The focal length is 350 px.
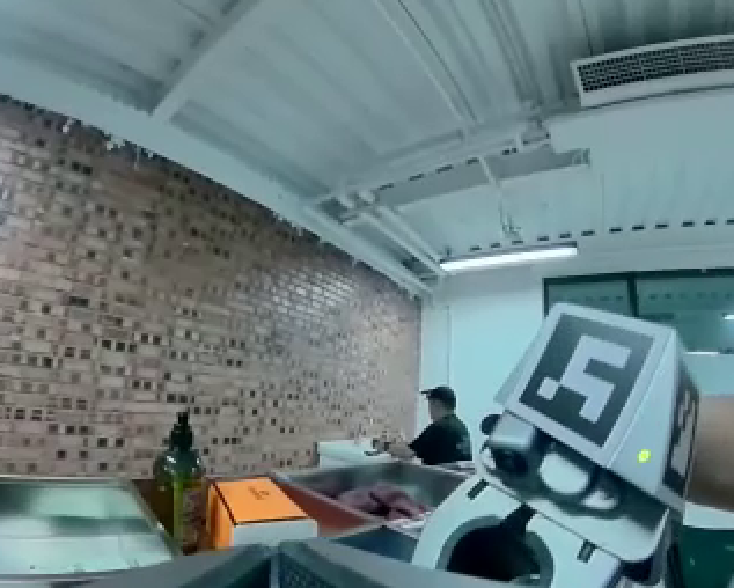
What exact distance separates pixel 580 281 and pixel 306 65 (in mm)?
5321

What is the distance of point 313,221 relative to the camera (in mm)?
4203

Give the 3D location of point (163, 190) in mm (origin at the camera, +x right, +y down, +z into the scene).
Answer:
(-1674, -948, 2664)

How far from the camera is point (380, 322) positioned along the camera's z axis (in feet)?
17.900

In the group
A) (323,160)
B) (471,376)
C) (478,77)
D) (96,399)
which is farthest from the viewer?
(471,376)

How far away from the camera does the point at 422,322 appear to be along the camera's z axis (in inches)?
262.28

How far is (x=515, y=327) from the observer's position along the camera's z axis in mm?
5974

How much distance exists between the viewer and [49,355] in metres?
1.681

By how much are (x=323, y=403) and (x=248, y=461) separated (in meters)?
1.267

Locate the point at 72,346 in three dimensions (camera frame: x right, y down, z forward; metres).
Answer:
(-1.971, 0.282, 1.826)

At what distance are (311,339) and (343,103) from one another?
2.479 meters

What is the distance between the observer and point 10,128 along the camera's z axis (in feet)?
5.402

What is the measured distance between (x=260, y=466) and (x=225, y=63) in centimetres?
368.9

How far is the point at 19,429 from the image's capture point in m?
1.395

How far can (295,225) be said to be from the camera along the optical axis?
4054 millimetres

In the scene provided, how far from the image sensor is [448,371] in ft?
20.367

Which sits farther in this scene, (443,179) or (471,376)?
(471,376)

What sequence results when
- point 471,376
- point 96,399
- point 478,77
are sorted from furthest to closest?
point 471,376, point 478,77, point 96,399

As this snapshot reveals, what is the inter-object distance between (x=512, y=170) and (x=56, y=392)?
466.7 cm

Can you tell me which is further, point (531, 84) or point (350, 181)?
point (350, 181)

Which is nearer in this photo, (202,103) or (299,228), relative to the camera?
(202,103)

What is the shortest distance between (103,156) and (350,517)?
10.037 feet

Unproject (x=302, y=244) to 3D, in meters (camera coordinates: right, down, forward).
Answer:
(-0.745, -0.599, 4.125)
